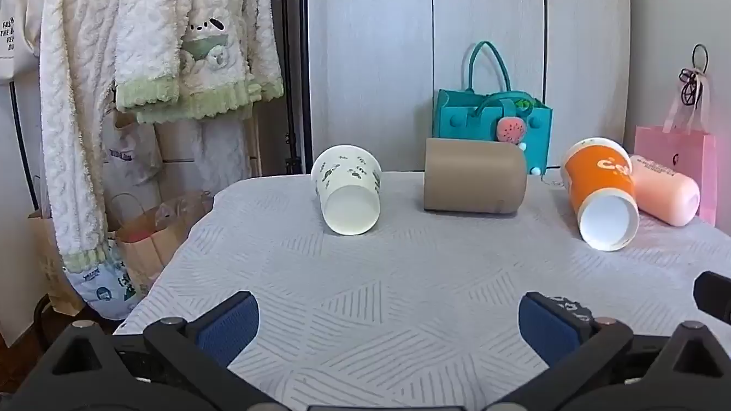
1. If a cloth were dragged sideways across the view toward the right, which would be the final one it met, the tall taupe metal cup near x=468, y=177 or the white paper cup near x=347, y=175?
the tall taupe metal cup
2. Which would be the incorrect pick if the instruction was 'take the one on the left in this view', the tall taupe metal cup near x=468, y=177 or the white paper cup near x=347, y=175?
the tall taupe metal cup
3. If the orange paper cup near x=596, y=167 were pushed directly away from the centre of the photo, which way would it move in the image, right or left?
right
